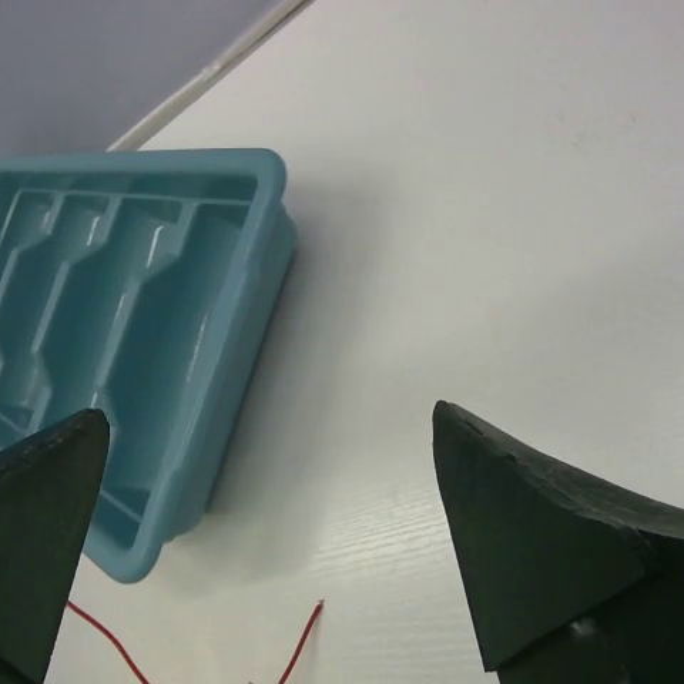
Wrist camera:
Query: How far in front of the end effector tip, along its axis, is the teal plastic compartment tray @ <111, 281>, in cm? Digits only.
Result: 32.2
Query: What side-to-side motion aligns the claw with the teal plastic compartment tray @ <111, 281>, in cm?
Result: left by 16.5
